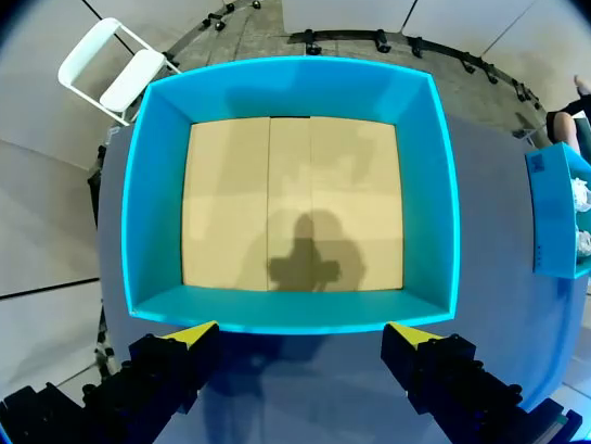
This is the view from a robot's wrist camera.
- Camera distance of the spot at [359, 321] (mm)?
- About 205 millimetres
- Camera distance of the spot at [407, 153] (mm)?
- About 310 millimetres
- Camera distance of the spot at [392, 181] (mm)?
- About 340 millimetres
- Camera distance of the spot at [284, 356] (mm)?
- About 329 millimetres
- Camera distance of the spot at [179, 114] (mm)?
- About 310 millimetres
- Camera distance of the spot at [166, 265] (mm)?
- About 294 millimetres
